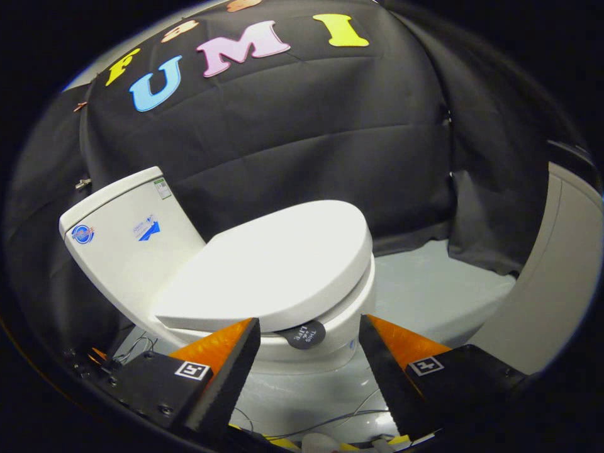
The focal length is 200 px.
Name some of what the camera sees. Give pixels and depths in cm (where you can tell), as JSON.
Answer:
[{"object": "white toilet", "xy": [316, 343]}, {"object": "pale floor", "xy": [436, 289], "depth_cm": 65.5}, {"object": "light curved panel", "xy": [555, 277]}]

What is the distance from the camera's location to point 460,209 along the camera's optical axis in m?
0.724

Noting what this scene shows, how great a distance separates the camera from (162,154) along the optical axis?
747 mm

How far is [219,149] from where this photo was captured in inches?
29.67

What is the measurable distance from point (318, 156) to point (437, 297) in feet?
2.659

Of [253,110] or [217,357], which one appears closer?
[217,357]

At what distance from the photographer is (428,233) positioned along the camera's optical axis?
92.6 centimetres

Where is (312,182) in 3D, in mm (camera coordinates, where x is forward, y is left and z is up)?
(824, -42, 211)

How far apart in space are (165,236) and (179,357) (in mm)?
525

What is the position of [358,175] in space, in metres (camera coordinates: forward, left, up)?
(0.799, -0.233, 0.243)

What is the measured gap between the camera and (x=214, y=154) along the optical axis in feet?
2.511

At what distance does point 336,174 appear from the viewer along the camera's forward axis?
803mm

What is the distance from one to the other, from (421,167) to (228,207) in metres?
0.908

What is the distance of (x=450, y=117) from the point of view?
0.593 metres

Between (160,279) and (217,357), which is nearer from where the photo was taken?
(217,357)

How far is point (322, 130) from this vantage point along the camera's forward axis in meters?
0.714

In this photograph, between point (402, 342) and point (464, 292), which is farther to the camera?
point (464, 292)

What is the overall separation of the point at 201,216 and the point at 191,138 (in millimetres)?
439
